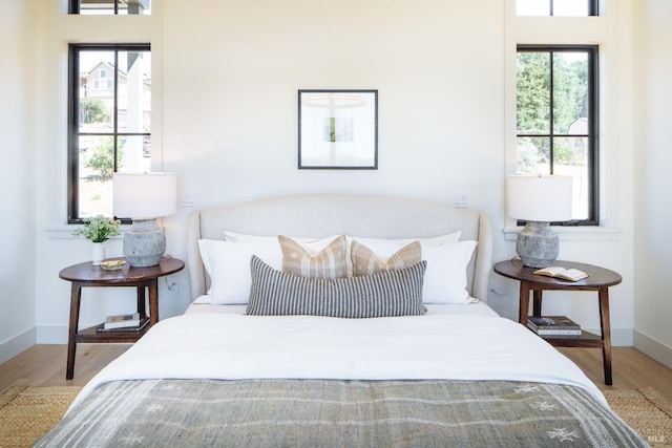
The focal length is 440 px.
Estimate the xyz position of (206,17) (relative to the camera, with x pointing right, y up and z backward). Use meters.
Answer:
(-0.96, 1.53, -3.23)

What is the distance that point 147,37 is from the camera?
10.8 feet

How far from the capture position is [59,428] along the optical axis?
1216mm

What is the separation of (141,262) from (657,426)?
10.1 feet

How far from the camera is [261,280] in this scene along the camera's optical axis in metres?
2.28

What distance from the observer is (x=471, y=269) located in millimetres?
3012

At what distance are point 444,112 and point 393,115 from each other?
1.26ft

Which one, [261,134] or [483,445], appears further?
[261,134]

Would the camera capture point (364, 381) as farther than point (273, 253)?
No

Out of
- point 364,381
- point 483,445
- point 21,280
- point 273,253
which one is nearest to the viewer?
point 483,445

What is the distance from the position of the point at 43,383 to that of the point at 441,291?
8.28ft

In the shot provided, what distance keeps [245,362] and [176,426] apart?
38 centimetres

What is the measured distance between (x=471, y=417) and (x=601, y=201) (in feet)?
9.11

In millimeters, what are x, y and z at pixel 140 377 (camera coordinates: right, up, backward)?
(-669, -523, -1492)

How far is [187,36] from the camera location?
128 inches

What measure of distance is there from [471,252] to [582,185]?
4.45ft

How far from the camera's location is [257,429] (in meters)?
1.19

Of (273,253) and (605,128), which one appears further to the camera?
(605,128)

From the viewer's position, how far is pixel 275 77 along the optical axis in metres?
3.25

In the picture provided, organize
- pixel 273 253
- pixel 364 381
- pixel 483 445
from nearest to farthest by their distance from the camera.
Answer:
pixel 483 445
pixel 364 381
pixel 273 253

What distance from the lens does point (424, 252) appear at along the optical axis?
2637mm

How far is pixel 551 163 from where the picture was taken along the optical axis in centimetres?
341

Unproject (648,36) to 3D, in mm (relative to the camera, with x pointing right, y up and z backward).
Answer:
(2244, 1350, -3139)
